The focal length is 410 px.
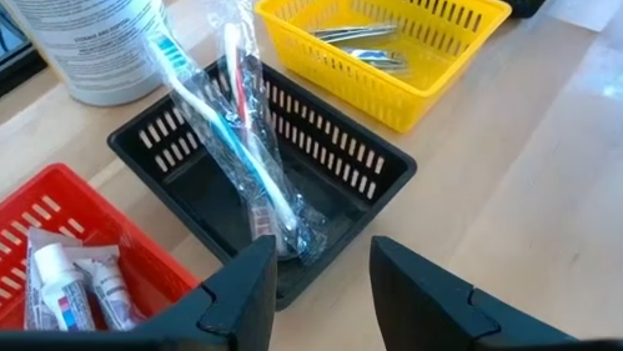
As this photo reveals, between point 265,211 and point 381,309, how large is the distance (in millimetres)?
147

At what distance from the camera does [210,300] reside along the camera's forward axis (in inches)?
2.64

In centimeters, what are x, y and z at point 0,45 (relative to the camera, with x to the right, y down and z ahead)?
(-133.3, -55.7, 163.9)

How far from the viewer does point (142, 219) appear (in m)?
0.27

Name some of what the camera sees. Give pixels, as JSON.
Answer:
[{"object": "black basket", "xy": [294, 173]}]

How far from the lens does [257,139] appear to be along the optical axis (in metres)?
0.26

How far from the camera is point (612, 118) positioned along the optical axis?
308 mm

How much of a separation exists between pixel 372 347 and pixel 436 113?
0.592 feet

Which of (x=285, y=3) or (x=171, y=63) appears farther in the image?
(x=285, y=3)

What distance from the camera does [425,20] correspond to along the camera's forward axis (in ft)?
1.10

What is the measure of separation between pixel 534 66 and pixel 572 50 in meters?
0.04

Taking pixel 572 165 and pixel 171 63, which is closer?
pixel 171 63

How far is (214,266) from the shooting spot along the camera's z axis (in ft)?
0.83

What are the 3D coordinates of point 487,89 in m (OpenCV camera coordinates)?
(0.137, -0.067, 0.327)

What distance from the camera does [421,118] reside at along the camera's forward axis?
31.3cm

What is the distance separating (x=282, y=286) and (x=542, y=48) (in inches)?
11.58

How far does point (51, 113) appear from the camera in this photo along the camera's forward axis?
331mm

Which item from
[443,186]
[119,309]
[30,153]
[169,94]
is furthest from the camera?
[30,153]
